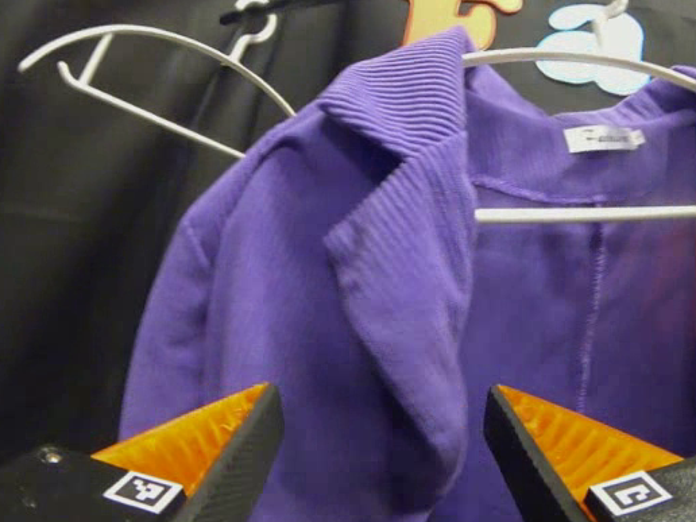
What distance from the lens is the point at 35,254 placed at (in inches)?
20.86

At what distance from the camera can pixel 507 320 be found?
22.0 centimetres

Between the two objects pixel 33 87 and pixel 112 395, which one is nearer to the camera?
pixel 33 87

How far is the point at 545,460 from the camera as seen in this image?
0.094 meters

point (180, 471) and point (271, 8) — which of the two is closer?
point (180, 471)

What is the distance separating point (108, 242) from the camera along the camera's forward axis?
0.655 metres

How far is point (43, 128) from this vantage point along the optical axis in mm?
486

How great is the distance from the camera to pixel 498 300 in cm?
22.0

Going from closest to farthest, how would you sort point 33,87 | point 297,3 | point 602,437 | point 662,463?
point 662,463, point 602,437, point 297,3, point 33,87

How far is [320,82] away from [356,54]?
4.17 inches

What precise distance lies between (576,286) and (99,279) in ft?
2.298

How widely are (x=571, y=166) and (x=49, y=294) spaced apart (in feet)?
2.320

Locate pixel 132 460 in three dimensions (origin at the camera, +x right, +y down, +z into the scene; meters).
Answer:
(-0.058, 0.063, 0.094)

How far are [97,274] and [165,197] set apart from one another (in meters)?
0.210

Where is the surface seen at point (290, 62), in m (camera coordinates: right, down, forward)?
(-0.137, -0.489, 0.851)

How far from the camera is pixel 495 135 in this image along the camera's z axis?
8.30 inches

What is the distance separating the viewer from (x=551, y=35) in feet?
2.020
